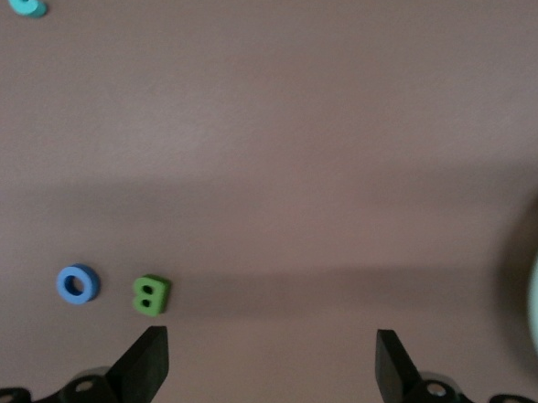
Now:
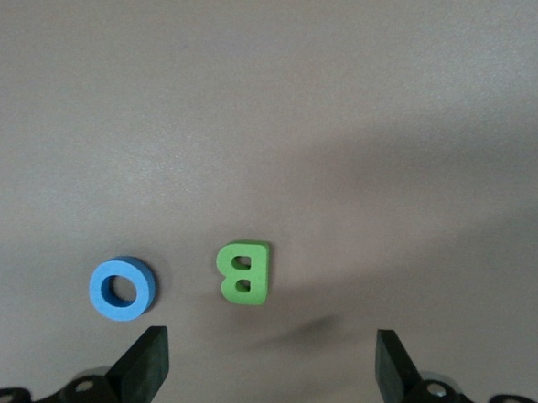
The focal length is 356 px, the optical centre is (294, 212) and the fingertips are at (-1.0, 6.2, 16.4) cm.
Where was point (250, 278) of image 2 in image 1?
[151, 300]
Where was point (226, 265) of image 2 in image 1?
[138, 288]
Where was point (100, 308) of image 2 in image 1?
[61, 293]
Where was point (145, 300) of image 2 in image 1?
[89, 293]
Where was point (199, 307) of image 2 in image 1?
[121, 307]
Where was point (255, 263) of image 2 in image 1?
[156, 292]
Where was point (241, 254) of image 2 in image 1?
[148, 285]
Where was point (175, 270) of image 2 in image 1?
[111, 280]
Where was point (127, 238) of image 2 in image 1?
[85, 254]
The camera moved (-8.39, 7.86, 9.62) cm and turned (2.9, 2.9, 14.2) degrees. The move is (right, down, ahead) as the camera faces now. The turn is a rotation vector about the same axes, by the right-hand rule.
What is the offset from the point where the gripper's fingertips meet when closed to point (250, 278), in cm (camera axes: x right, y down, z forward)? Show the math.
In image 1: (151, 300)
Lens distortion: small
Corrected for the turn = (151, 300) rotated by (-2.9, -2.9, -14.2) degrees = (157, 357)
Parallax in x = 157 - 250 = -93 px
Pixels from centre = 157 - 294 = -137 px
Depth = (focal length * move right - pixels from centre * move ahead) / parallax = (356 * (-8.39) - (-137) * 9.62) / (-93) = (-2986.84 - (-1317.94)) / (-93) = -1668.9 / (-93) = 17.9 cm
Right of the camera = (x - centre x) * depth / focal length = (250 - 294) * 17.9 / 356 = -2.2 cm
Down from the camera = (y - centre y) * depth / focal length = (278 - 212) * 17.9 / 356 = 3.3 cm
Offset = (right, down, depth) - fingertips = (-2.2, 3.3, 17.9) - (-1.0, 6.2, 16.4) = (-1.2, -2.9, 1.5) cm
Between the fingers? no
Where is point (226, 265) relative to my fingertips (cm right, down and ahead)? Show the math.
In image 1: (138, 288)
Lens distortion: small
Corrected for the turn = (138, 288) rotated by (-2.9, -2.9, -14.2) degrees = (140, 349)
Parallax in x = 140 - 226 = -86 px
Pixels from centre = 140 - 294 = -154 px
Depth = (focal length * move right - pixels from centre * move ahead) / parallax = (356 * (-8.39) - (-154) * 9.62) / (-86) = (-2986.84 - (-1481.48)) / (-86) = -1505.36 / (-86) = 17.5 cm
Right of the camera = (x - centre x) * depth / focal length = (226 - 294) * 17.5 / 356 = -3.3 cm
Down from the camera = (y - centre y) * depth / focal length = (265 - 212) * 17.5 / 356 = 2.6 cm
Offset = (right, down, depth) - fingertips = (-3.3, 2.6, 17.5) - (-1.0, 6.2, 16.4) = (-2.3, -3.6, 1.1) cm
Between the fingers? no
